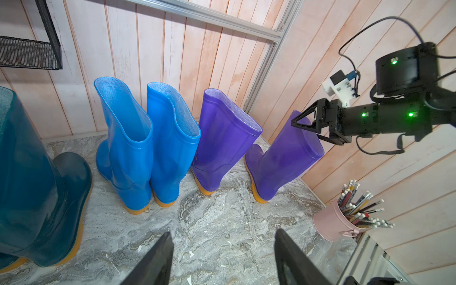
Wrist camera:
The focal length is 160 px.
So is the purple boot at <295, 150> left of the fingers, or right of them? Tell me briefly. Right.
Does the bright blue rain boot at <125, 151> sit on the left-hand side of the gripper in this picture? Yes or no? Yes.
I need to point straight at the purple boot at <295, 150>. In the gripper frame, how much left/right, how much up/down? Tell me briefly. You'd move 0.182 m right and 0.106 m down.
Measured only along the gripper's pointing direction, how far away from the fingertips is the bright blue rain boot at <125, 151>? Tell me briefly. 0.158 m.
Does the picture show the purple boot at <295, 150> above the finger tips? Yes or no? Yes.
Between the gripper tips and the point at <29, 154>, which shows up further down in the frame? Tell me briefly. In the frame, the gripper tips appear further down.
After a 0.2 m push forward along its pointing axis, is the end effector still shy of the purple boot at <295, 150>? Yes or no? Yes.
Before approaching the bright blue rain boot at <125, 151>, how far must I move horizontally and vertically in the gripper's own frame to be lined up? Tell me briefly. Go 0.154 m left and 0.033 m down.
